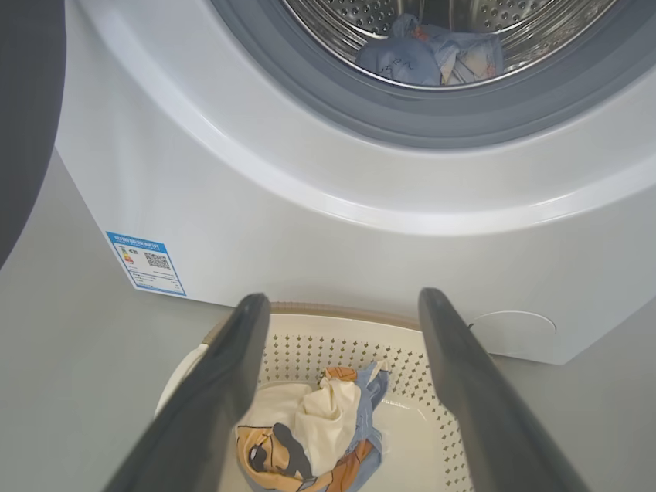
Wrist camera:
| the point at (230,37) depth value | 25cm. |
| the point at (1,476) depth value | 38cm. |
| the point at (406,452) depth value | 42cm. |
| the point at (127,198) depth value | 37cm. |
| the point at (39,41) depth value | 19cm. |
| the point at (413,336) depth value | 39cm. |
